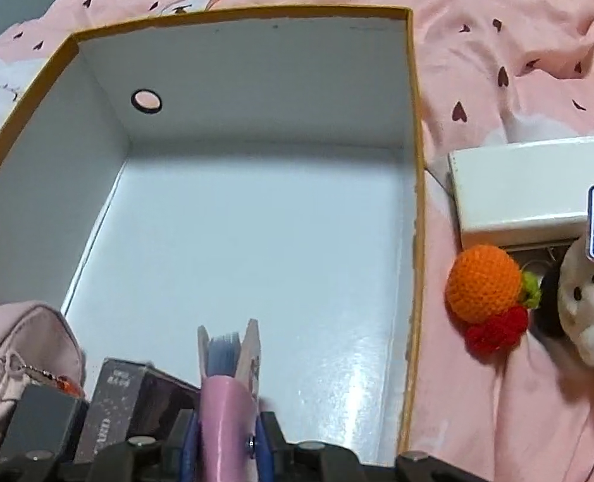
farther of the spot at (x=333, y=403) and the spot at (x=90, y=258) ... The spot at (x=90, y=258).
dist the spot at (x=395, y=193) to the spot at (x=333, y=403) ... 14.2 centimetres.
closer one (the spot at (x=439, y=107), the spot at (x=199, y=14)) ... The spot at (x=199, y=14).
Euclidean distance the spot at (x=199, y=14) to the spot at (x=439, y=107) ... 16.4 centimetres.
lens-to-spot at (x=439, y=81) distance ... 30.9 centimetres.
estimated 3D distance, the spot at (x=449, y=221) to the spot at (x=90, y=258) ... 23.8 centimetres.
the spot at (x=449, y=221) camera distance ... 27.9 centimetres.
